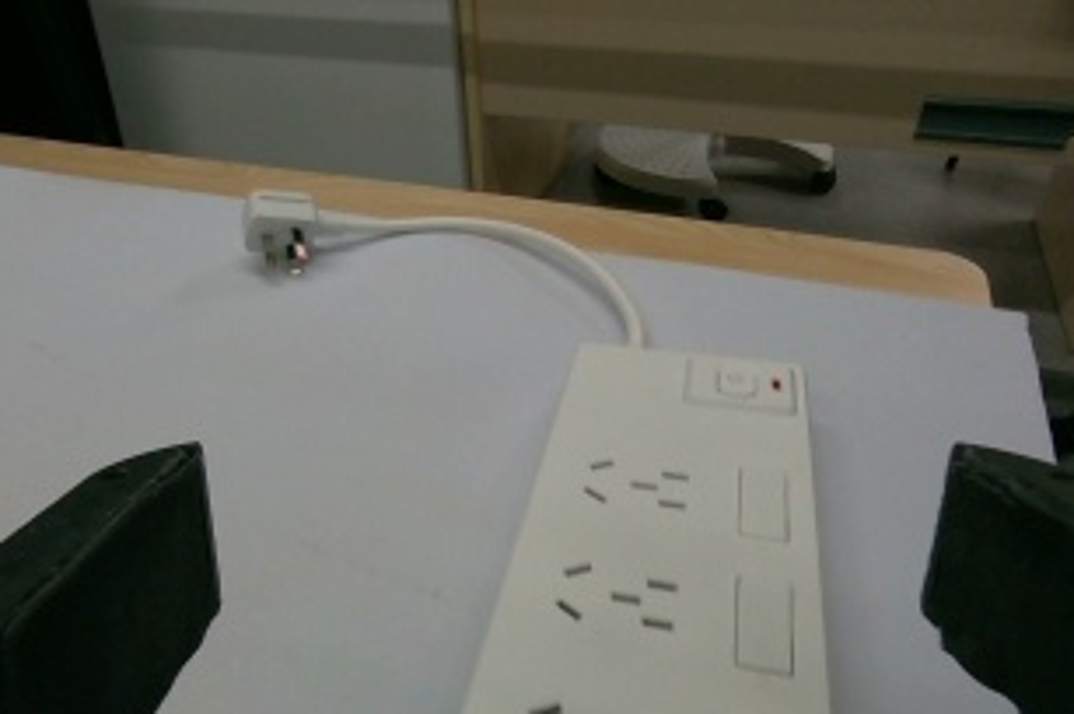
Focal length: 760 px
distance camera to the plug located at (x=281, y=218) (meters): 0.39
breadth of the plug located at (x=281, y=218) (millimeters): 33
